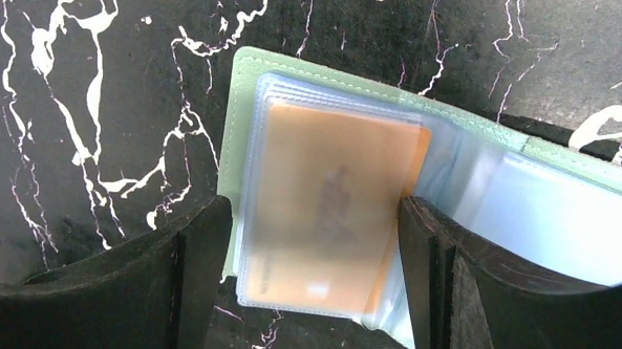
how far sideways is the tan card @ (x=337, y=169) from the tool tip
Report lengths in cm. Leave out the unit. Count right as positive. +0.8
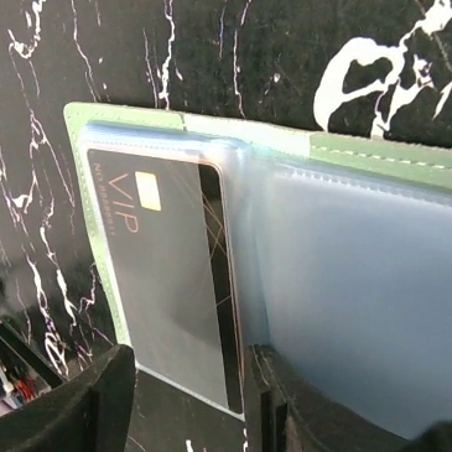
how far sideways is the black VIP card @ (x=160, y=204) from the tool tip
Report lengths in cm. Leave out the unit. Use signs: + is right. -0.7
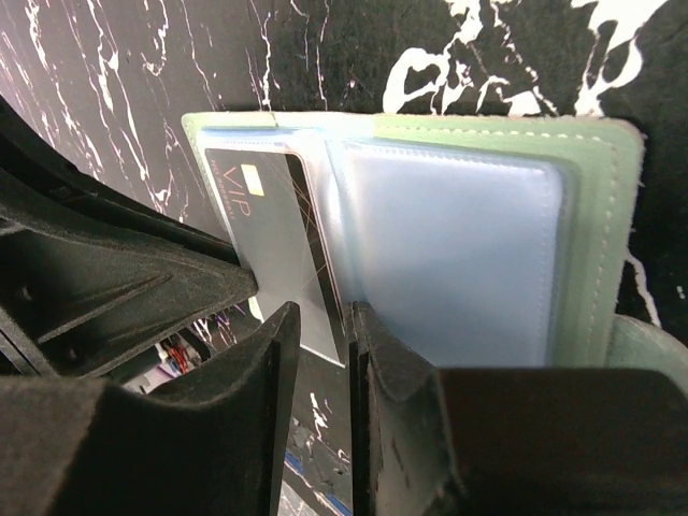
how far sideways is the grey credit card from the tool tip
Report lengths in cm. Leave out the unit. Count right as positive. -2.0
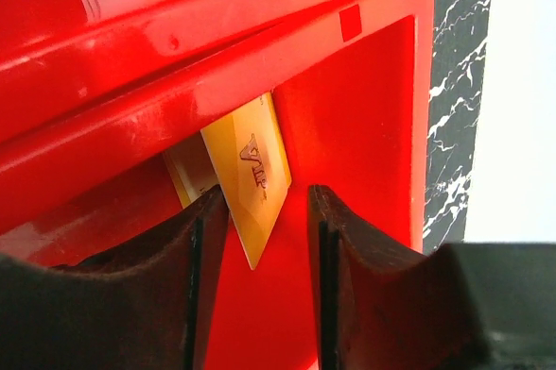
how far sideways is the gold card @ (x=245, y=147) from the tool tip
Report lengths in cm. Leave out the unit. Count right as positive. -0.8
